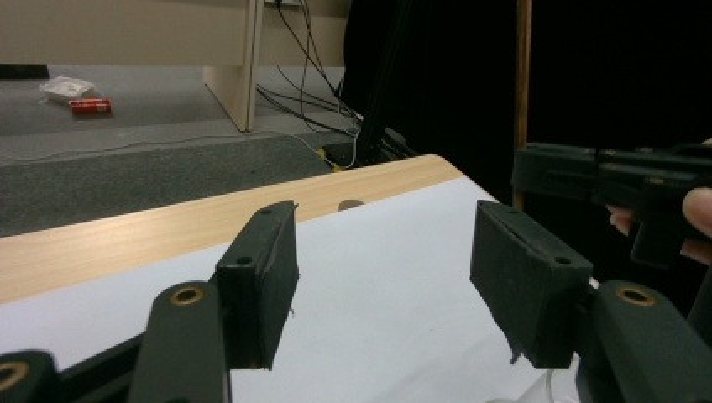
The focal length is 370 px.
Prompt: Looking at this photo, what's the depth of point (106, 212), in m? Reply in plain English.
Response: That's 1.21 m.

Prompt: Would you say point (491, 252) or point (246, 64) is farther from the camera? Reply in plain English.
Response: Point (246, 64) is further away.

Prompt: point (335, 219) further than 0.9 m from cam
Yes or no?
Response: No.

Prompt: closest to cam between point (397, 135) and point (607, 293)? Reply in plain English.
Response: Going with point (607, 293).

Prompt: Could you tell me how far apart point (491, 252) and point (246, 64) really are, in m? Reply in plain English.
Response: About 1.68 m.

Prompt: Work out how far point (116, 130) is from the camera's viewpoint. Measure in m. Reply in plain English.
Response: 1.55 m or so.

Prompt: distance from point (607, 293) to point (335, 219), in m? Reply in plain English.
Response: It's about 0.38 m.

